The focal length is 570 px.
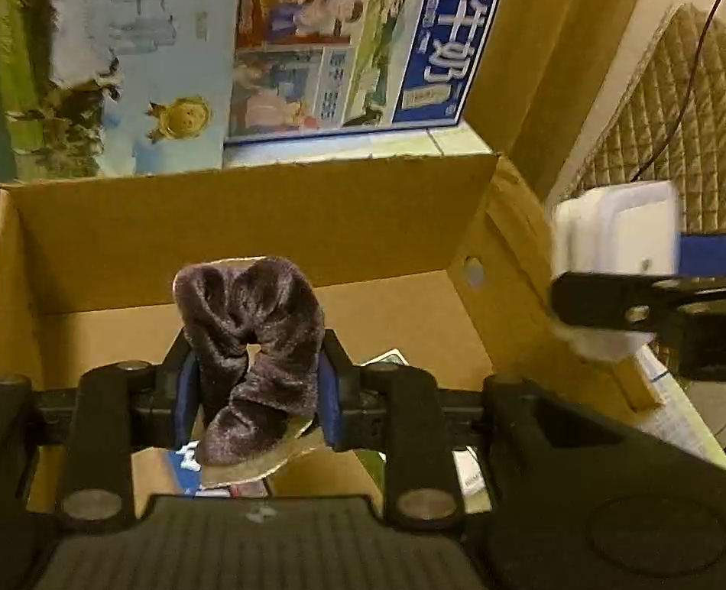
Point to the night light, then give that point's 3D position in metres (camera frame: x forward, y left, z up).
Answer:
(620, 223), at (0.195, -0.096, 0.023)

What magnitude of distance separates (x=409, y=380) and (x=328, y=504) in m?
0.04

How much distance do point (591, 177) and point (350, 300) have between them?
26.12 inches

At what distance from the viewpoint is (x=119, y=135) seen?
15.93 inches

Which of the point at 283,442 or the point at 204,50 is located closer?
the point at 283,442

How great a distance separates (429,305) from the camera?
1.507ft

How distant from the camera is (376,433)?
0.10 m

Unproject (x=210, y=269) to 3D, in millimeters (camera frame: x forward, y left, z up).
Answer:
(135, 37, 6)

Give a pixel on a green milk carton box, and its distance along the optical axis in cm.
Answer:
(100, 24), 32.1 cm

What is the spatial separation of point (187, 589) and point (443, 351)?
39.4cm

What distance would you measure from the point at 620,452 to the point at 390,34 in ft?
1.61

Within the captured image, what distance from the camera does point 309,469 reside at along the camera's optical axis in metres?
0.35

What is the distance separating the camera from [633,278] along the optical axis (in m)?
0.17

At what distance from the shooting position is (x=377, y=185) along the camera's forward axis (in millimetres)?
367

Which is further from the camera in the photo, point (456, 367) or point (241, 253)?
point (456, 367)

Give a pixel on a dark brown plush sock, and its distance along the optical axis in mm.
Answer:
[253, 330], 135 mm

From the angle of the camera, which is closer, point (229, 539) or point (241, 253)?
point (229, 539)

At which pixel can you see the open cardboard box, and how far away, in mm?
(245,215), 348 mm

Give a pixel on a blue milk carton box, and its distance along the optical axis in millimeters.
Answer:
(367, 24), 472 millimeters

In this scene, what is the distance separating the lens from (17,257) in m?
0.28

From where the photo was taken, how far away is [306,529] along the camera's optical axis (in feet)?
0.20

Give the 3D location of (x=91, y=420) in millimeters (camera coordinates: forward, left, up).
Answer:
(79, 41, -21)
